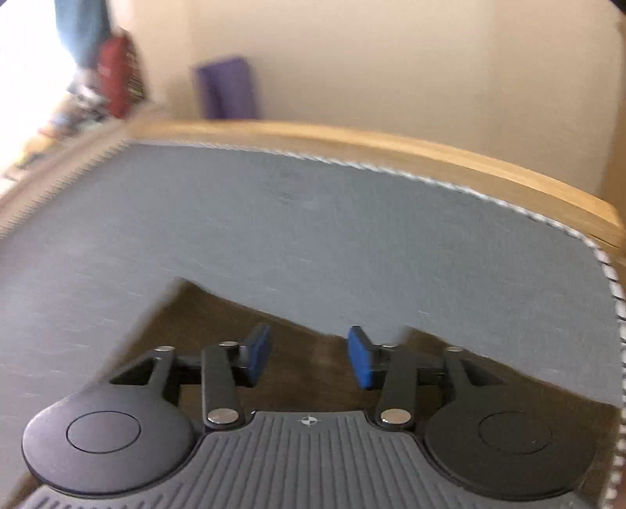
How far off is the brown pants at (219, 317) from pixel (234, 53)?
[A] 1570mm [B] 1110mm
B
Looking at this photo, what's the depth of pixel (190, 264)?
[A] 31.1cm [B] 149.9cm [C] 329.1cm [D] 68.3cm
A
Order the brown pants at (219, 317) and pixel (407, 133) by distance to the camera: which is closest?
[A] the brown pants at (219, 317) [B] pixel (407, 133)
A
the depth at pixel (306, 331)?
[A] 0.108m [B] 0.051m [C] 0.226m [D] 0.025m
C
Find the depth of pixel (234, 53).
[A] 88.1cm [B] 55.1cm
A
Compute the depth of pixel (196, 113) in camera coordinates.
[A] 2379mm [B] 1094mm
B
